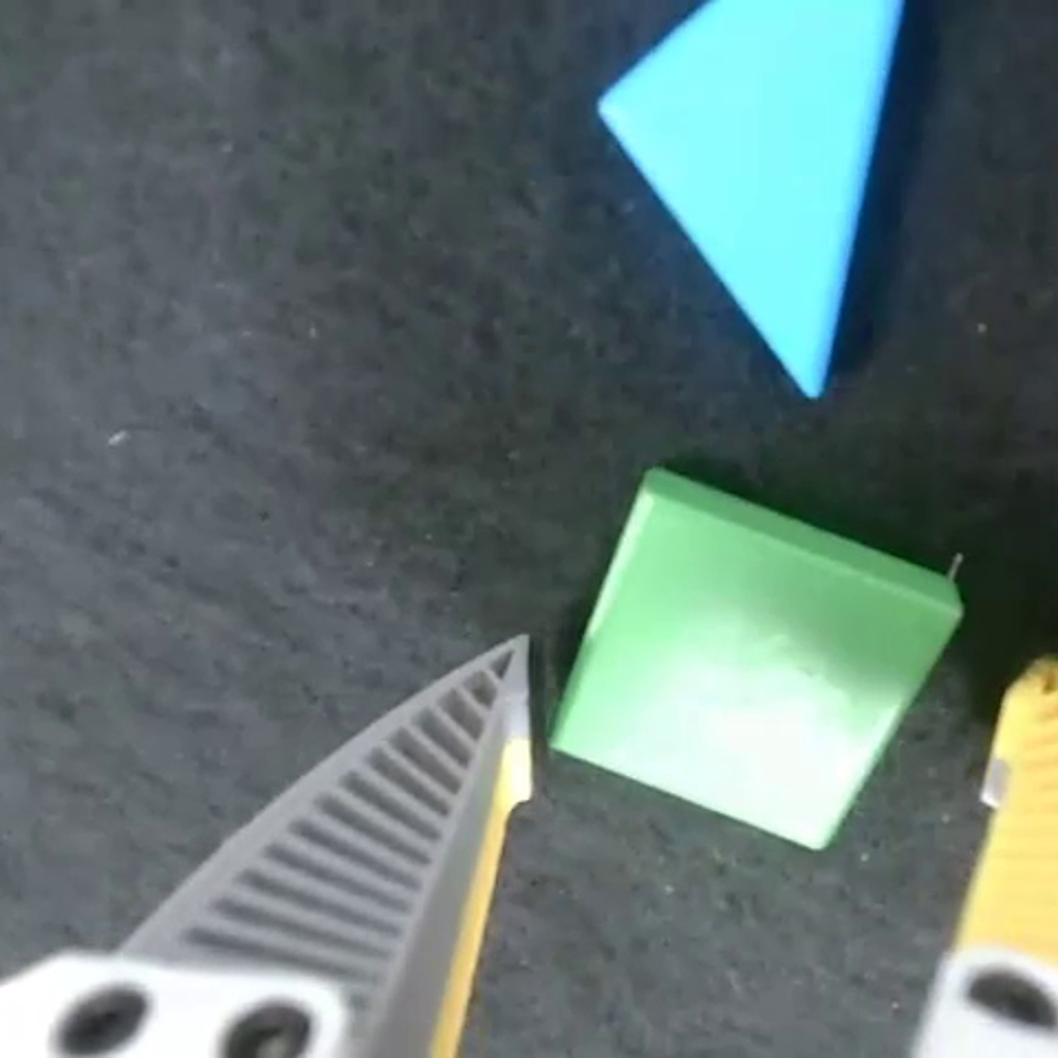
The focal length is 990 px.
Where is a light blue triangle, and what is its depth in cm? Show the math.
Position in the image: (772, 155)
Opposite edges: (628, 151), (859, 199)
Size in the image = √((859 - 628)² + (199 - 151)²) = 236 px
Actual size ≈ 2.3 cm
Distance from the camera = focal length × actual size / size in the image = 990 × 2.3 / 236 = 9.6 cm
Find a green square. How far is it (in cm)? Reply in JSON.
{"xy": [761, 686], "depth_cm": 11.8}
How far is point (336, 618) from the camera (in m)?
0.134
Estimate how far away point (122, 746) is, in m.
0.154
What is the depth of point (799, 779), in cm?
12.2
